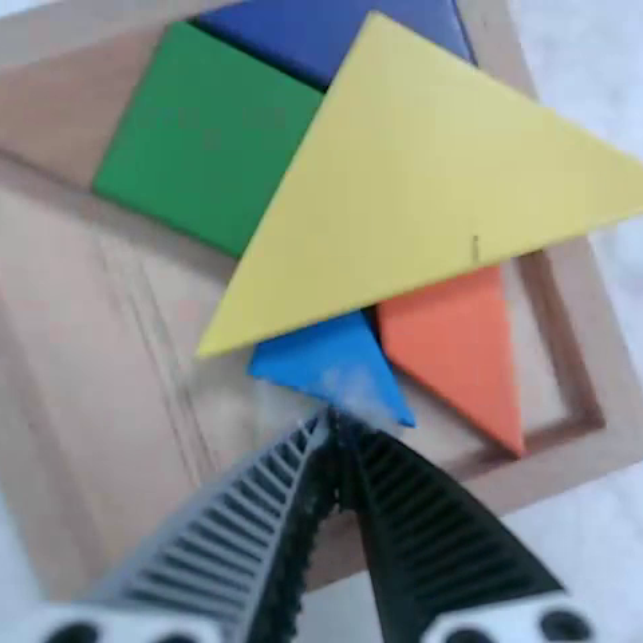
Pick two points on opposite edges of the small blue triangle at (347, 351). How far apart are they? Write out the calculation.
Actual size ≈ 1.7 cm
Endpoints: (328, 402), (363, 312)
Size in pixels = √((363 − 328)² + (402 − 312)²) = 97 px
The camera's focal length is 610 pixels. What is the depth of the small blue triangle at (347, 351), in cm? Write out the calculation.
Distance from the camera = focal length × actual size / size in pixels = 610 × 1.7 / 97 = 10.7 cm
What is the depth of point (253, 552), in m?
0.09
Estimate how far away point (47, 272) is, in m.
0.11
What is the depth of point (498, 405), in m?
0.11
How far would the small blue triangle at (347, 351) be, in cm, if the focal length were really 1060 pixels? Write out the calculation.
Distance from the camera = focal length × actual size / size in pixels = 1060 × 1.7 / 97 = 18.6 cm
